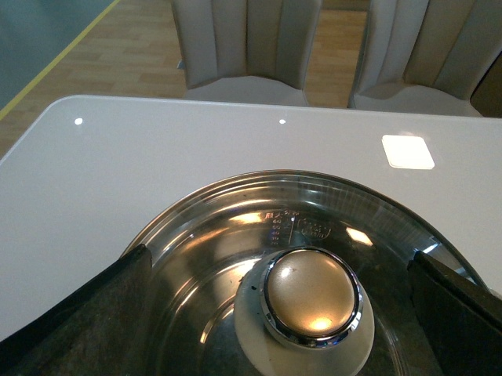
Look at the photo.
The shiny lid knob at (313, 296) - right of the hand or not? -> Yes
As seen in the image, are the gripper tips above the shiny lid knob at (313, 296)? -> Yes
